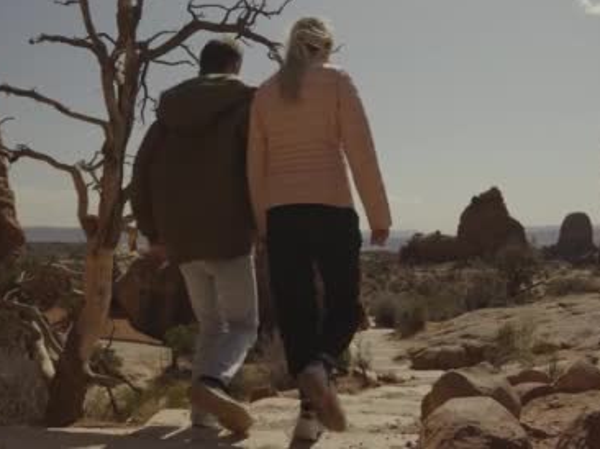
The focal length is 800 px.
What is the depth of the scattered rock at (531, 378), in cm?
606.2
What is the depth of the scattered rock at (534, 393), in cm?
546.1
